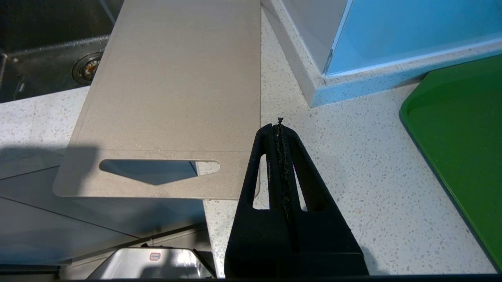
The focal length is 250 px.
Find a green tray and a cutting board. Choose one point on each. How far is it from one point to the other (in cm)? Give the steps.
Green tray: pixel (450, 114), depth: about 34.6 cm
Cutting board: pixel (171, 108), depth: about 35.2 cm
Gap in the image plane: about 39.0 cm
Depth gap = 35.2 - 34.6 = 0.6 cm
Straight-line distance = sqrt(gap in the image plane^2 + depth gap^2) = sqrt(39.0^2 + 0.6^2) = 39.0 cm
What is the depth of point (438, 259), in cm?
25.7
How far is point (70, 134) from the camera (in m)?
0.34
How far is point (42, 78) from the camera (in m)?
0.66
